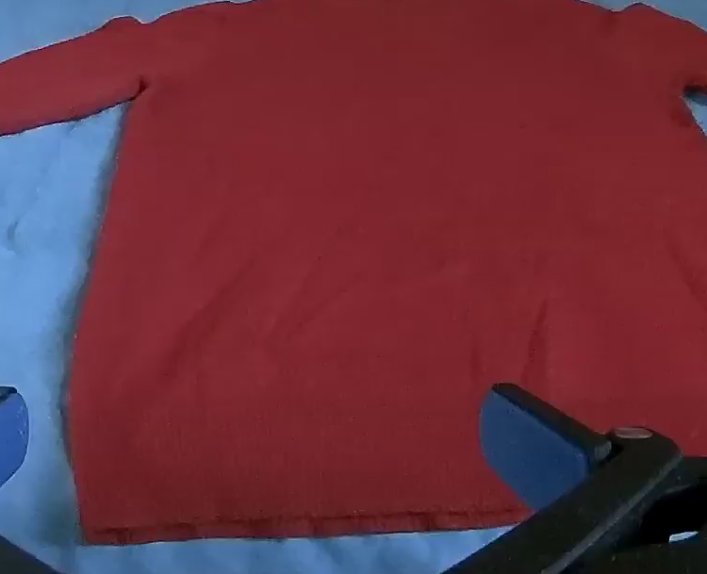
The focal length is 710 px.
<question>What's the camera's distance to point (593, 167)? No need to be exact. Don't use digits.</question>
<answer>forty-seven centimetres</answer>
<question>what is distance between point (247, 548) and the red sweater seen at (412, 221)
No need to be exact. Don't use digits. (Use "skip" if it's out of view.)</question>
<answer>twenty-two centimetres</answer>
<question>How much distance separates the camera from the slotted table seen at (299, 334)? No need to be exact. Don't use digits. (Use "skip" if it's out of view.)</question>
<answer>skip</answer>
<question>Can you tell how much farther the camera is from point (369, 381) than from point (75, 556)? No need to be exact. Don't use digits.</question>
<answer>seven centimetres</answer>
